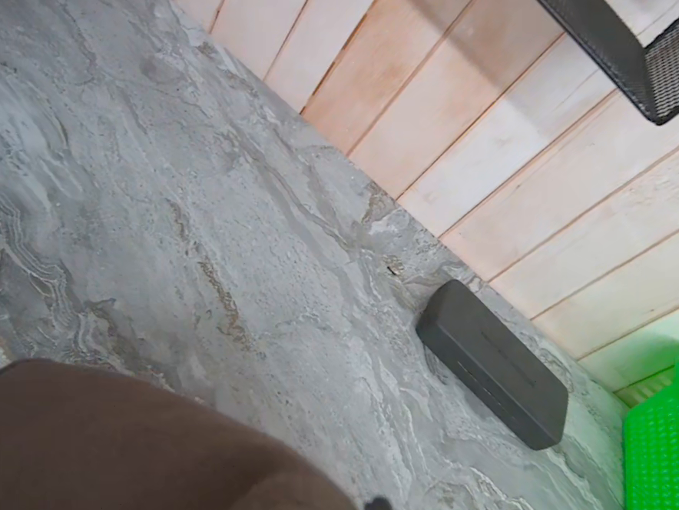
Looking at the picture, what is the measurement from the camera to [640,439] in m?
0.53

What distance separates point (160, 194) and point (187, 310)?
9.1 cm

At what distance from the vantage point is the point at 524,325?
0.56 meters

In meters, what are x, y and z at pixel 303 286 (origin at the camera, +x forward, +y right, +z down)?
(0.430, -0.029, 0.024)

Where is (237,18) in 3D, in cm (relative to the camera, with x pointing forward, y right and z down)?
(51.2, -10.1, -22.0)

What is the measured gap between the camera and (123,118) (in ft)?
1.35

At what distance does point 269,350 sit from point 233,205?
11.8cm

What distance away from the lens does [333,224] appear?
48.0 centimetres

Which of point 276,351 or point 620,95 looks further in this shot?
point 620,95

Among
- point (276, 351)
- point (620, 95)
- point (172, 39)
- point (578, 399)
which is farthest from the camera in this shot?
point (578, 399)

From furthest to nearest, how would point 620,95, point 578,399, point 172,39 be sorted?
point 578,399
point 172,39
point 620,95

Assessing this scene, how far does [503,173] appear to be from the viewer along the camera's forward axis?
513 mm

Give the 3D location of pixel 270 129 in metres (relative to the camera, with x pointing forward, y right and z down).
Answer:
(0.492, -0.065, -0.112)

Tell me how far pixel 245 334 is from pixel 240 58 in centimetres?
29.3

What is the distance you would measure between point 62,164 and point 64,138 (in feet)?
0.07

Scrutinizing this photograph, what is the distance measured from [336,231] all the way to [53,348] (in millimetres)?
243

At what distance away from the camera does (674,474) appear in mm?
466

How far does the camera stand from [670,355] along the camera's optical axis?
1.876 ft

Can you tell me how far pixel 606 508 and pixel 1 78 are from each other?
0.62 meters

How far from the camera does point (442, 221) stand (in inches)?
22.48

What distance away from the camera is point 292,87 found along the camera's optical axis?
21.07 inches

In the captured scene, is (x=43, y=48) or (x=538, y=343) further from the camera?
(x=538, y=343)

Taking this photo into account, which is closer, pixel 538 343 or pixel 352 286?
pixel 352 286
